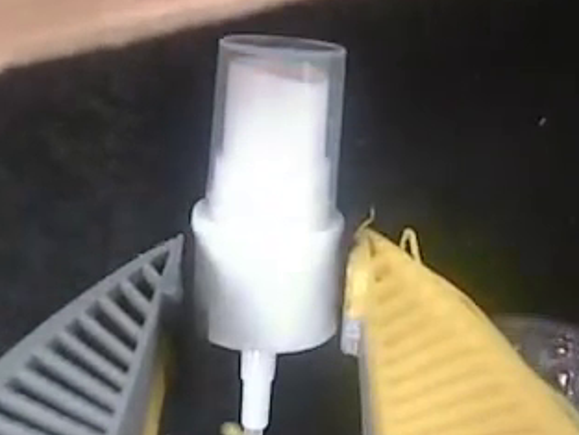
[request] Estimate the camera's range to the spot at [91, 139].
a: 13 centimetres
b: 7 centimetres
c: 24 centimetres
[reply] a: 13 centimetres
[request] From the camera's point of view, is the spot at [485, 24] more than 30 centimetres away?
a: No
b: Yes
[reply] a: No
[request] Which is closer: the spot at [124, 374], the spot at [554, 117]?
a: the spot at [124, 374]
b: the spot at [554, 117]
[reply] a: the spot at [124, 374]
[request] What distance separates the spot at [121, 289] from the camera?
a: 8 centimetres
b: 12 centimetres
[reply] b: 12 centimetres
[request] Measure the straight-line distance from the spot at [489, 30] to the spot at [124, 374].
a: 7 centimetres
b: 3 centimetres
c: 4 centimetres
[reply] a: 7 centimetres
